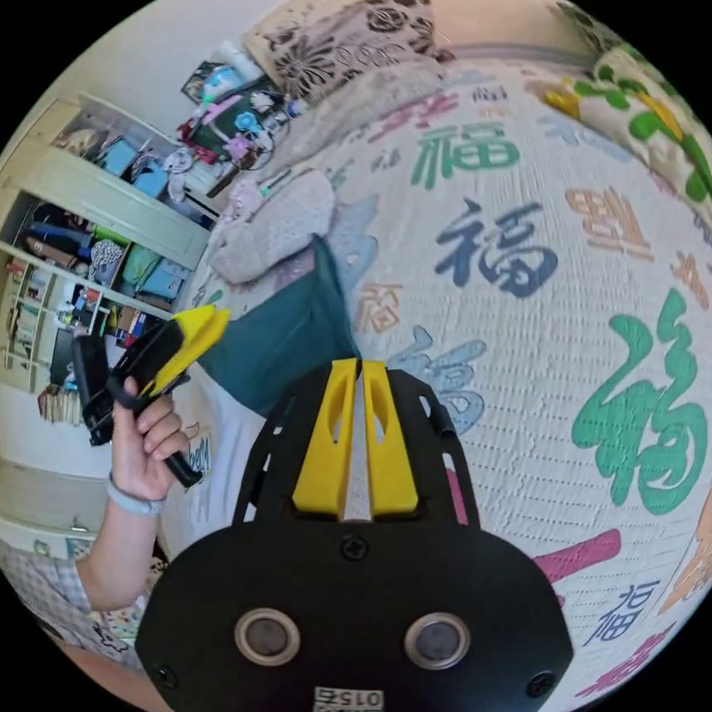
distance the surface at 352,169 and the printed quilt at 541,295 About 0.387 m.
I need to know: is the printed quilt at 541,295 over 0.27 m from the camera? No.
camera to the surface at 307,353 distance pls About 0.256 m.
